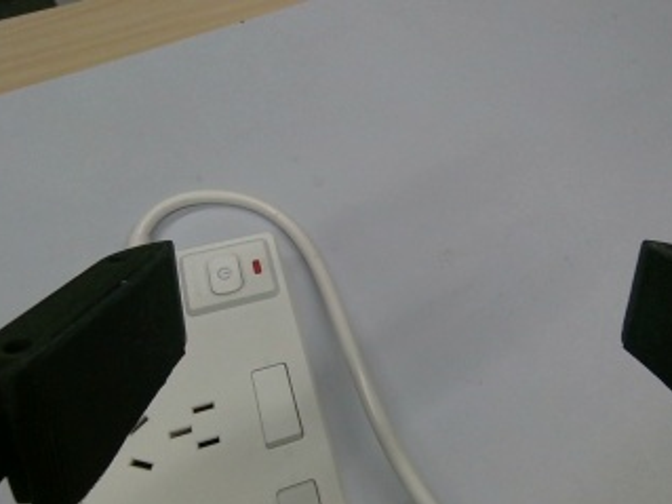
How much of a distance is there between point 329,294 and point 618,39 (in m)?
0.308

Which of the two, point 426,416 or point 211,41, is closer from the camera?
point 426,416

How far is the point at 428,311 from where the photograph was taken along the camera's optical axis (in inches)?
8.72

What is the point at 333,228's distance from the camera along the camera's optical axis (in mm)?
243

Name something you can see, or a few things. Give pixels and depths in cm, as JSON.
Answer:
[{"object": "power strip", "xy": [245, 412], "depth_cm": 17.5}, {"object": "small red light", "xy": [258, 266], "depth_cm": 20.2}, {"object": "white switch button", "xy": [222, 277], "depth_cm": 19.9}]

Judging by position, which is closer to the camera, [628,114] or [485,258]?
[485,258]

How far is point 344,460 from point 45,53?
32.0 centimetres

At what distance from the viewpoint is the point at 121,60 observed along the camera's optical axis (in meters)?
0.298

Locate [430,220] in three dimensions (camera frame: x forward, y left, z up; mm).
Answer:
(247, -52, 17)

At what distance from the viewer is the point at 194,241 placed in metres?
0.237

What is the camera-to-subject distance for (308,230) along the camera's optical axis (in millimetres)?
242

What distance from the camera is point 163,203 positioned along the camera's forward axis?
0.239 m

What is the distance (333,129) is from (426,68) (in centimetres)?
8.6

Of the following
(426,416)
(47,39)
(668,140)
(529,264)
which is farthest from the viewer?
(47,39)

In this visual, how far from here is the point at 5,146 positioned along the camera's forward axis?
0.262 metres

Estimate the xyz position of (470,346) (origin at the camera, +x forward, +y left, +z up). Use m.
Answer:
(0.213, -0.064, -0.045)

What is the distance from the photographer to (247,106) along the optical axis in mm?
283

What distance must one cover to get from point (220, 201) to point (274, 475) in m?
0.139
